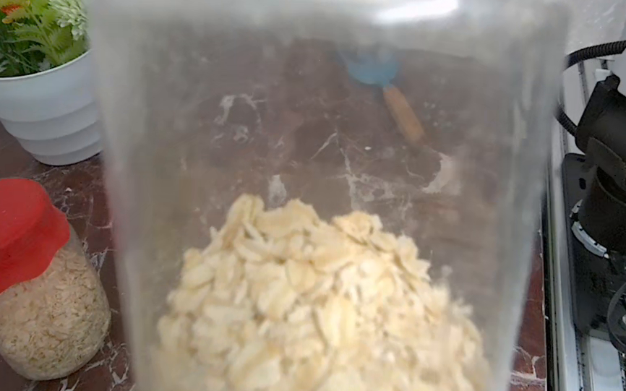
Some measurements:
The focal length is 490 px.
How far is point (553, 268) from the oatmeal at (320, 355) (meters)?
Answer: 0.427 m
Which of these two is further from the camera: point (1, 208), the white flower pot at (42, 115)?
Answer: the white flower pot at (42, 115)
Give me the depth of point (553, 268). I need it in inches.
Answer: 16.9 in
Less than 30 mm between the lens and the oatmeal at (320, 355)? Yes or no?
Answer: no
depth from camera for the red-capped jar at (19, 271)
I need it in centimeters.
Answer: 30.6 cm
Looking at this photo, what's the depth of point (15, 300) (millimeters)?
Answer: 313 mm
